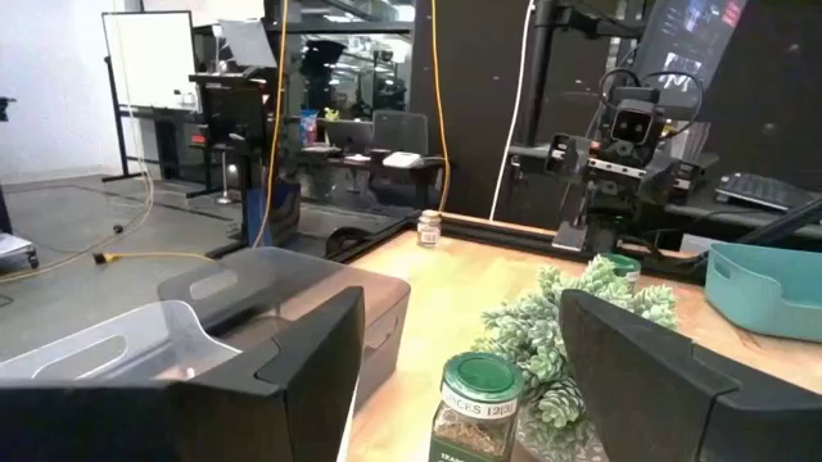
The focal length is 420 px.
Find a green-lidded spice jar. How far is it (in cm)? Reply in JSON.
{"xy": [475, 419], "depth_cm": 22.2}
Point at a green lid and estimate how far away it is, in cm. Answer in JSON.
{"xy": [483, 377], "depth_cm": 22.8}
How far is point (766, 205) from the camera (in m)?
0.893
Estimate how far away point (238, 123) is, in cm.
239.5
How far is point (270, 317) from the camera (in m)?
0.472
